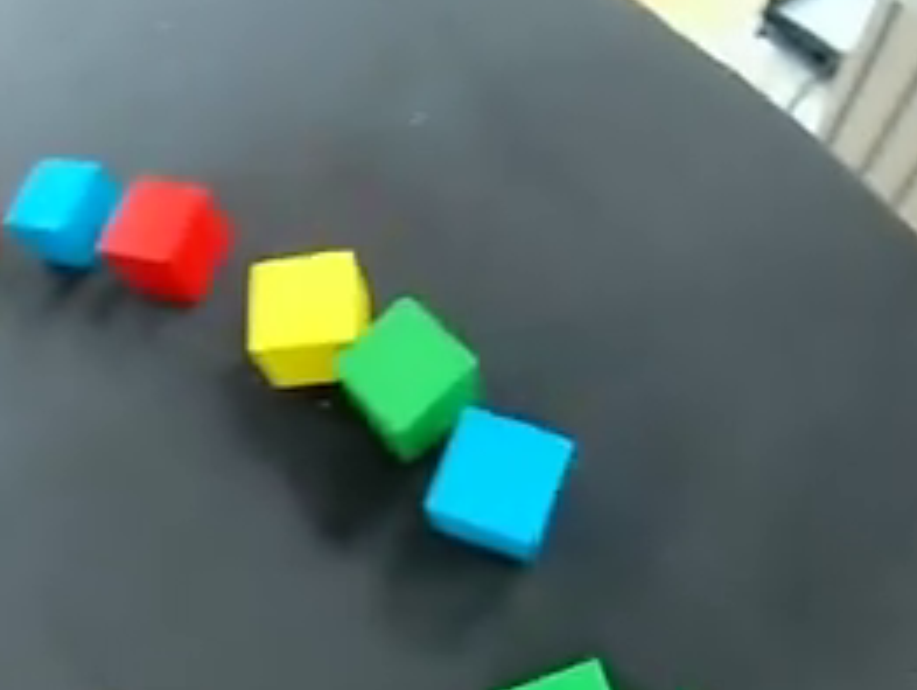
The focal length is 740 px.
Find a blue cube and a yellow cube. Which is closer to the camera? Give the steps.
Blue cube: pixel (502, 467), depth ≈ 19.1 cm
Yellow cube: pixel (309, 295), depth ≈ 21.2 cm
Compare the depths: 19.1 < 21.2
Closer: blue cube
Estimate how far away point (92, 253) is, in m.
0.260
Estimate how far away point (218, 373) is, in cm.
24.3
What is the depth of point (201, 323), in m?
0.250
